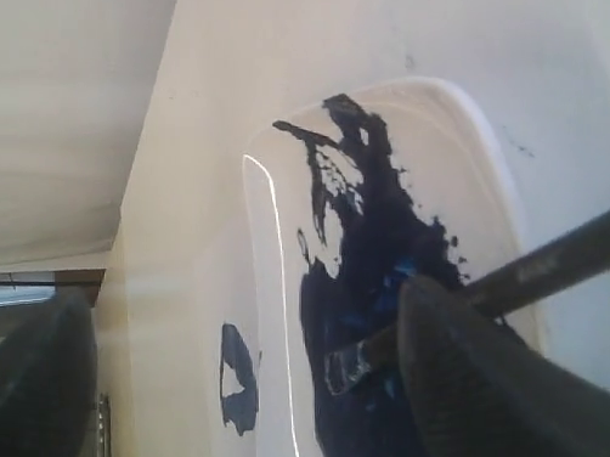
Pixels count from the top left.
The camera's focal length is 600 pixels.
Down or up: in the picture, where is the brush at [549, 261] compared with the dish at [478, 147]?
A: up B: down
B
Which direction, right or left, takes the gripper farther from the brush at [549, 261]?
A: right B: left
B
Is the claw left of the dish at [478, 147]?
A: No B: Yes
B
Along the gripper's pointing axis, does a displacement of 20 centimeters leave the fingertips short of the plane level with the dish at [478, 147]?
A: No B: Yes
A
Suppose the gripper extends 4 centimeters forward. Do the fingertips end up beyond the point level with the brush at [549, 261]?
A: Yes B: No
A
